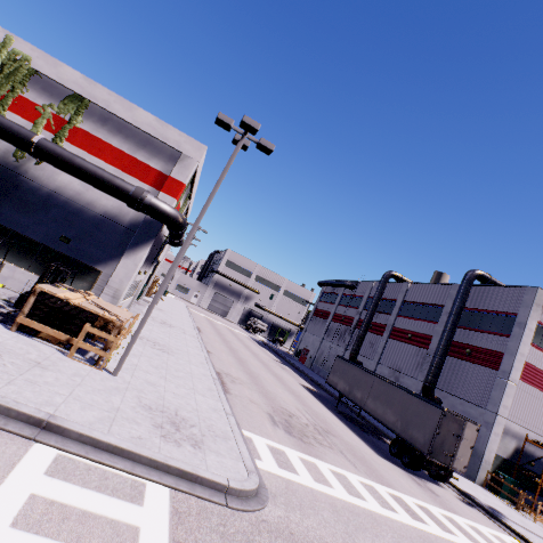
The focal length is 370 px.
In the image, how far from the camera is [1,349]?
10.4 metres

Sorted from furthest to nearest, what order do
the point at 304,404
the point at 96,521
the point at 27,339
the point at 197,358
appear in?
the point at 304,404, the point at 197,358, the point at 27,339, the point at 96,521

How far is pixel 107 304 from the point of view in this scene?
49.0 ft

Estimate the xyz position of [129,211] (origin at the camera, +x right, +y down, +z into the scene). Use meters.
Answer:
(-7.44, -3.20, 19.30)

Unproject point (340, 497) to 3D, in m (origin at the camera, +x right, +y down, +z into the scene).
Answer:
(2.28, 7.33, 12.35)

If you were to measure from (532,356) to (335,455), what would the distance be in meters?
19.8

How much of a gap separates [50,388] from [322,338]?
50008 mm

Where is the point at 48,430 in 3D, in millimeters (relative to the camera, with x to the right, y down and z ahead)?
(-4657, 3305, 8058)

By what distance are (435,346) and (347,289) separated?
932 inches

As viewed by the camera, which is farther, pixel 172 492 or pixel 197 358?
pixel 197 358

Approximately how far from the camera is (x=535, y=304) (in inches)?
1074

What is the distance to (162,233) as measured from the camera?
24.6m

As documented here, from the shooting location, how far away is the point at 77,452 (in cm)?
784

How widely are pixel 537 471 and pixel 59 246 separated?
35.3 meters

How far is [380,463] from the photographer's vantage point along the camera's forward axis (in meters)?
19.6

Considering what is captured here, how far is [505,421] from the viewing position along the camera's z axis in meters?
26.7

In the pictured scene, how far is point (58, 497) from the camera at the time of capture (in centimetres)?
647

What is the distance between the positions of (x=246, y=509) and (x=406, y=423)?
17.2m

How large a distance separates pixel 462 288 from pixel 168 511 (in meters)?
31.4

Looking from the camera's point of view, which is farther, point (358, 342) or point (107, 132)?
point (358, 342)

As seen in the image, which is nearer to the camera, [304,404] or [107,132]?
[107,132]

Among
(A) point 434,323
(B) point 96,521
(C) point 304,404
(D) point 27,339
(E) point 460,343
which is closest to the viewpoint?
(B) point 96,521

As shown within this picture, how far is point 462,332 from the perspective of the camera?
32.5m
